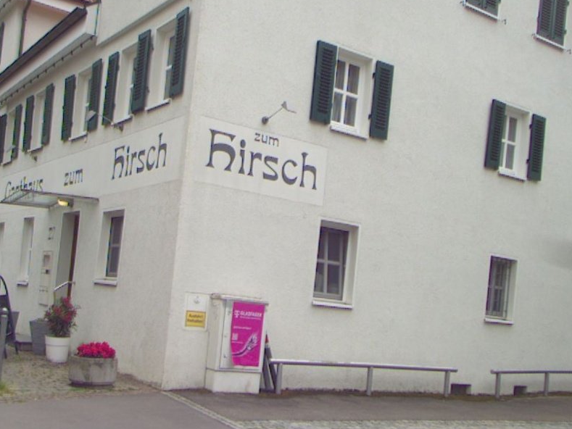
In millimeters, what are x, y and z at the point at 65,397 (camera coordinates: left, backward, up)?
(2512, -7827, -2000)

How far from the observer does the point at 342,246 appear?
11217mm

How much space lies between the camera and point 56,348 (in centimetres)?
1050

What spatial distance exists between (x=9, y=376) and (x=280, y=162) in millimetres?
4661

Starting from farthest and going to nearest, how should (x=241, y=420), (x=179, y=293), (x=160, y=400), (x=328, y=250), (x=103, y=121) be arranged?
(x=103, y=121) → (x=328, y=250) → (x=179, y=293) → (x=160, y=400) → (x=241, y=420)

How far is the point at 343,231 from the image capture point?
1116 cm

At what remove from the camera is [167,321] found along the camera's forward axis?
364 inches

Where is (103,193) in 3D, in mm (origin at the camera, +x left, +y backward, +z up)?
(3009, -11638, 331)

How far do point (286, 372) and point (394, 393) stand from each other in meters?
2.09

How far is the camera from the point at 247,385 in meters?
9.53

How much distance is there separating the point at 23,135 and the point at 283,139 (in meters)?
7.96

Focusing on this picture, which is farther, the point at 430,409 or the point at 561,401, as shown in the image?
the point at 561,401

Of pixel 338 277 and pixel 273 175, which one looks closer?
pixel 273 175

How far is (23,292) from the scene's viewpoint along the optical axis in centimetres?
1447

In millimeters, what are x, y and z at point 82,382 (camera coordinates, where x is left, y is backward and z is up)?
(2526, -8526, -1993)

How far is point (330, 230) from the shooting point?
11084 millimetres

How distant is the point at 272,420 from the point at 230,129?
391 cm

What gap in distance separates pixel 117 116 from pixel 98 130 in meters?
0.66

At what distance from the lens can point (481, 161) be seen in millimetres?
12766

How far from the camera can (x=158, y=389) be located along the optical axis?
908 cm

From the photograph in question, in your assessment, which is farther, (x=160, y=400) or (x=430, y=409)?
(x=430, y=409)

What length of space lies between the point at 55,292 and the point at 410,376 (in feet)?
21.4

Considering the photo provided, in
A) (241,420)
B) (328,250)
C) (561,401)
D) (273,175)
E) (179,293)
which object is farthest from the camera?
(561,401)
